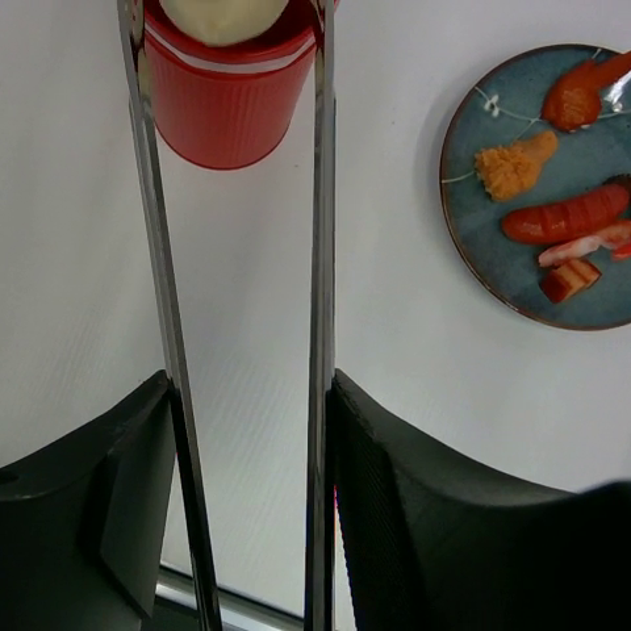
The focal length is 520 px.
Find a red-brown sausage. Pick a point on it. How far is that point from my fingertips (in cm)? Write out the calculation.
Where the fingertips would meet: at (249, 382), depth ≈ 14.9 cm
Red-brown sausage: at (559, 222), depth ≈ 35.7 cm
Ahead = object depth - fingertip depth = 35.7 - 14.9 = 20.8 cm
Right of the fingertips ≈ 21.9 cm
Down from the fingertips ≈ -8.5 cm
Straight-line distance = sqrt(ahead^2 + right^2 + down^2) = sqrt(20.8^2 + 21.9^2 + (-8.5)^2) = 31.4 cm
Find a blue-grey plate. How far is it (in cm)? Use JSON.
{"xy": [500, 111], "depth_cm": 38.0}
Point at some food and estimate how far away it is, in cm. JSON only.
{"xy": [509, 170], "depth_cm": 35.0}
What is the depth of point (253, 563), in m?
0.364
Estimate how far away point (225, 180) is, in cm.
37.8
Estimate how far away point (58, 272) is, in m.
0.366
